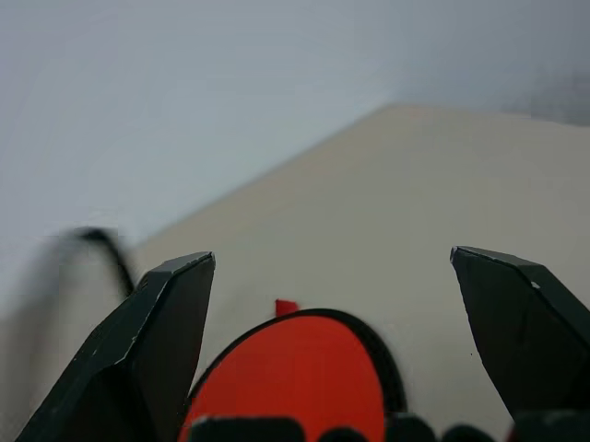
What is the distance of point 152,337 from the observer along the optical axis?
64mm

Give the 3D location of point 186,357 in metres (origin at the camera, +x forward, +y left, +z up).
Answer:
(0.078, 0.022, -0.029)

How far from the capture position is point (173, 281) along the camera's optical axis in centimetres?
7.4

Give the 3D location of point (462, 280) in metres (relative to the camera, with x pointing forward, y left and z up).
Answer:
(0.096, -0.046, -0.016)

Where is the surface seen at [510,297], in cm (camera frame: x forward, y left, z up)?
(7.5, -4.6, -1.6)

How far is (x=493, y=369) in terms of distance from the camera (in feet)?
0.266

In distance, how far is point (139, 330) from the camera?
63mm

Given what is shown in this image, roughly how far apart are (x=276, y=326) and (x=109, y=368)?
233 millimetres

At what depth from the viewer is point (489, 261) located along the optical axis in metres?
0.083

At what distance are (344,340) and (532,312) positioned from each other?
184mm

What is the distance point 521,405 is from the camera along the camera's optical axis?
0.238 ft

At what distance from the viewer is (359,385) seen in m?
0.211

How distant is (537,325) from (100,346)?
0.258 ft

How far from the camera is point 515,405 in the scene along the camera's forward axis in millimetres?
74

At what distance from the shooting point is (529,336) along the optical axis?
7.0 cm
